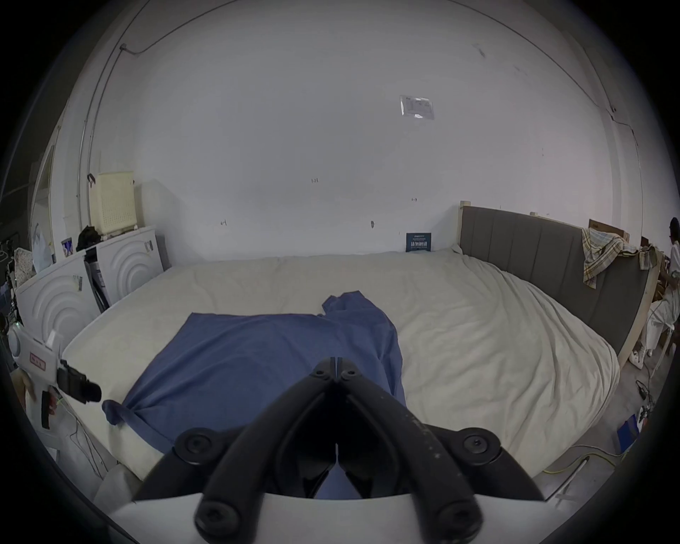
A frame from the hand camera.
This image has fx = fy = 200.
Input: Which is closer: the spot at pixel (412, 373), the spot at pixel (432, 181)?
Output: The spot at pixel (412, 373) is closer.
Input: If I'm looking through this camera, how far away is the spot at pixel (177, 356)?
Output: Maybe 37.4 centimeters.
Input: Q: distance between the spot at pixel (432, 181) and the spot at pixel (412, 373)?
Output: Roughly 116.8 centimeters in a straight line.
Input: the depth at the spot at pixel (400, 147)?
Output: Close to 103.9 centimeters.
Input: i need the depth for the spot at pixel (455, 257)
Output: Somewhere near 100.6 centimeters.
